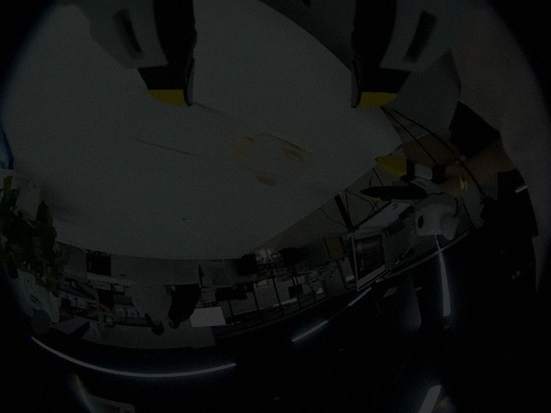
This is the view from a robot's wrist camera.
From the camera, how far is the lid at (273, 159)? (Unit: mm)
399
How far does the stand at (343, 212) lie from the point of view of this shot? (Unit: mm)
903
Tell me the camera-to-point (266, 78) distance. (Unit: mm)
232
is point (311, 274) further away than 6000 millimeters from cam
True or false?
False
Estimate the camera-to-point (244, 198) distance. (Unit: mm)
518
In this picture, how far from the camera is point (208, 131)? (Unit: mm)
290
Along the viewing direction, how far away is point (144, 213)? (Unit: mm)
448
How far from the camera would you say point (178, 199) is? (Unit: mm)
436
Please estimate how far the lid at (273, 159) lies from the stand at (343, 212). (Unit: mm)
645
